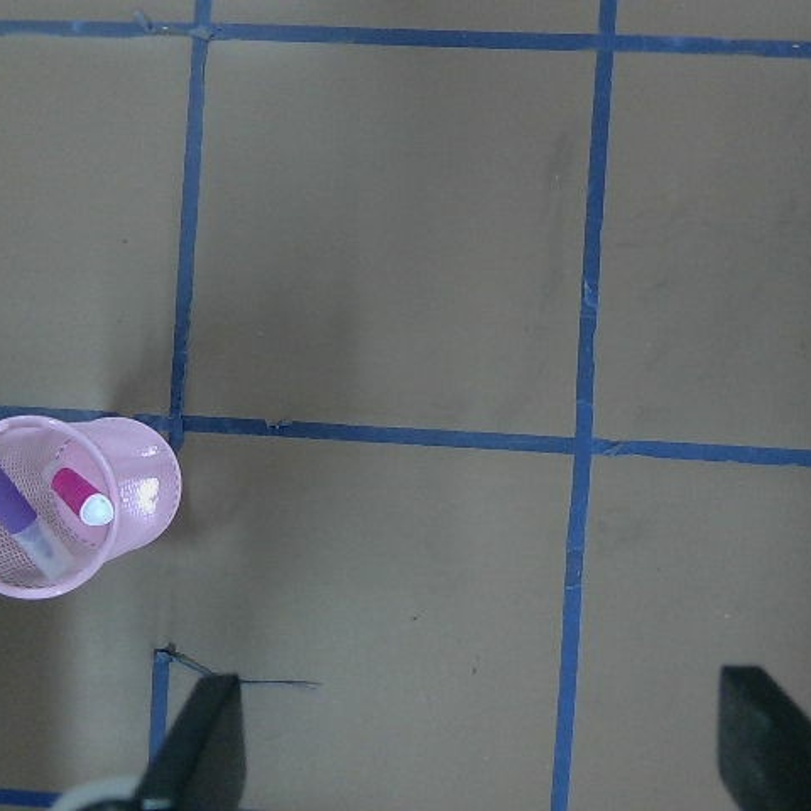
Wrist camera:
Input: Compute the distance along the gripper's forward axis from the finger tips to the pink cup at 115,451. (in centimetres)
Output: 25.1 cm
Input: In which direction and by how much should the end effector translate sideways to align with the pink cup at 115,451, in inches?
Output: 6.7 in left
